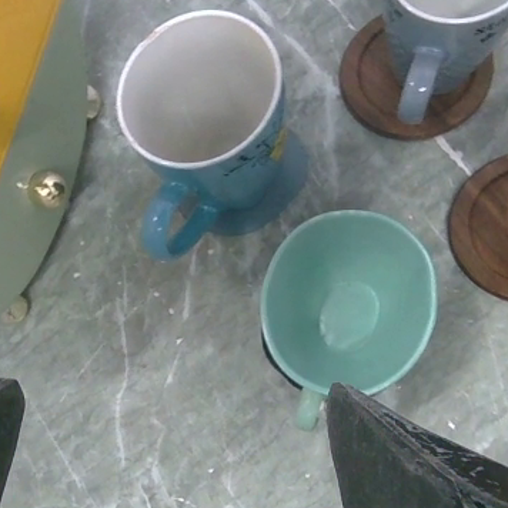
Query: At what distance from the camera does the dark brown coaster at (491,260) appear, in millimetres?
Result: 319 mm
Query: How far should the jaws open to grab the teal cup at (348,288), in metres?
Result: 0.090 m
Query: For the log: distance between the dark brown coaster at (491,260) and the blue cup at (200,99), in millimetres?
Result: 190 mm
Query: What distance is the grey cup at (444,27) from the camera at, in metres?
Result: 0.259 m
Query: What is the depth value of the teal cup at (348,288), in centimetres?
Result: 33.4 cm
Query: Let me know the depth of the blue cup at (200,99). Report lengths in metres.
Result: 0.316 m
